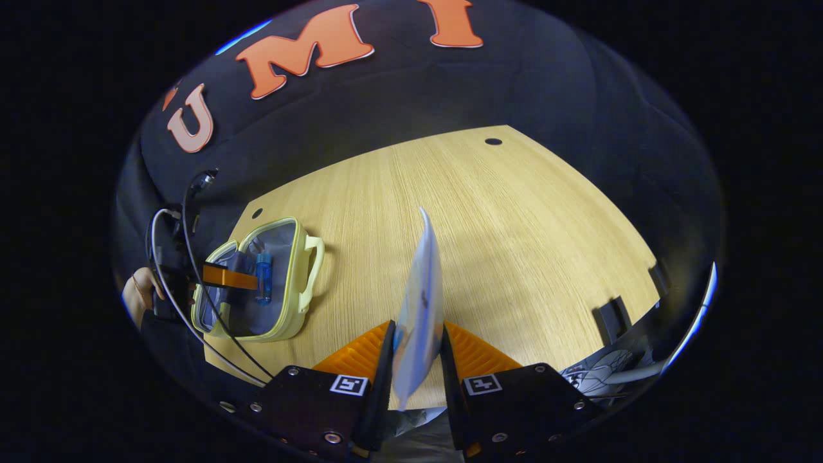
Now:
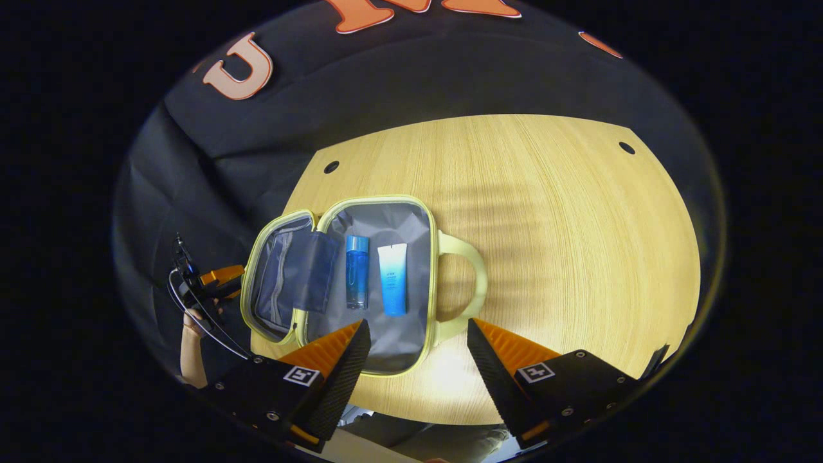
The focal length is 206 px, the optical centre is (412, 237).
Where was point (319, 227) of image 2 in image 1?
[239, 249]
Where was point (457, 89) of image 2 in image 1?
[336, 136]
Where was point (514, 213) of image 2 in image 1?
[369, 218]
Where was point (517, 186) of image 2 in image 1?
[376, 198]
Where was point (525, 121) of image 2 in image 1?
[397, 149]
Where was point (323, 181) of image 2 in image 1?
[251, 224]
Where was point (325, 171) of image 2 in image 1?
[253, 217]
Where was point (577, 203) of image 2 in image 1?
[428, 197]
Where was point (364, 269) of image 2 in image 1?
[268, 274]
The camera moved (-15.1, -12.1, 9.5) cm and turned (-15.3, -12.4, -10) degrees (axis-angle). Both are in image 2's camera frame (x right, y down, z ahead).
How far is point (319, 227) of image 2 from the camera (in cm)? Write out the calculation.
Match in image 1: (239, 249)
Lens distortion: too large to triangulate
Depth ≈ 33.5 cm
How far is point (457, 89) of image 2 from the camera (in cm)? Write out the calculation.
Match in image 1: (336, 136)
Lens distortion: too large to triangulate
Depth ≈ 34.6 cm
